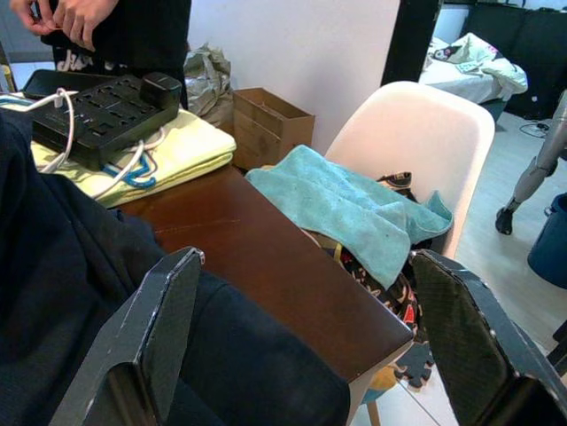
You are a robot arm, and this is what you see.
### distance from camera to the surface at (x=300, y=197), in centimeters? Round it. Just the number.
52

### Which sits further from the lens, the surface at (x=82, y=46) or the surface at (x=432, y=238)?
surface at (x=82, y=46)

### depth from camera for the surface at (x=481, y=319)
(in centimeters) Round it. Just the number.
8

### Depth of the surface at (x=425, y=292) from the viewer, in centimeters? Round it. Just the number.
10

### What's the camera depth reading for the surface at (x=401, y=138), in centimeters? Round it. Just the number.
66

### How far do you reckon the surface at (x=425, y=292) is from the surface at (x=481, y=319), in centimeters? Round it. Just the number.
3

